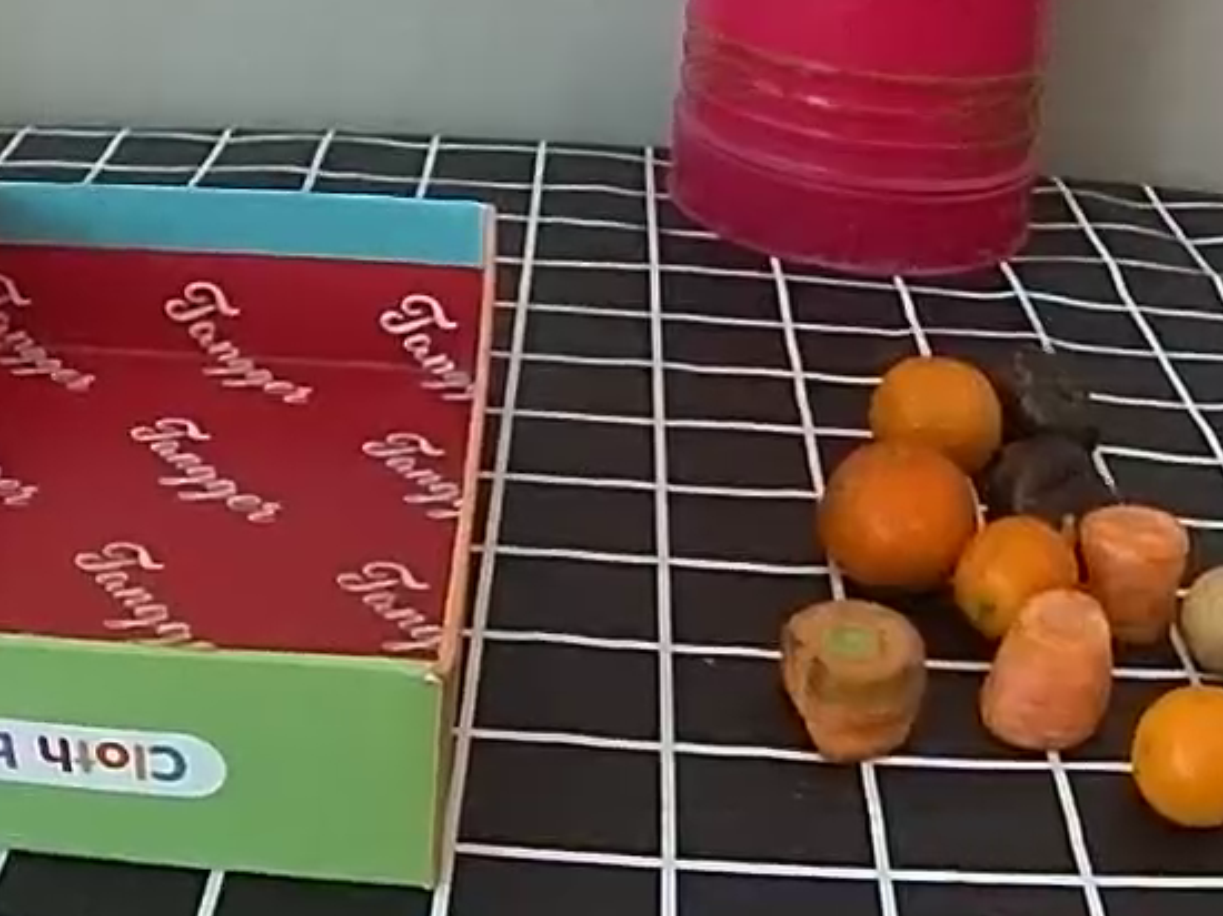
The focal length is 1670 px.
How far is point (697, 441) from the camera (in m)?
0.481
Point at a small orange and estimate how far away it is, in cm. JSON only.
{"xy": [1208, 754], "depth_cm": 32.7}
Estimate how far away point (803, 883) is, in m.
0.326
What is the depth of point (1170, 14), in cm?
66.2
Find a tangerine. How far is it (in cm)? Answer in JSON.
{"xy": [937, 403], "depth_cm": 44.8}
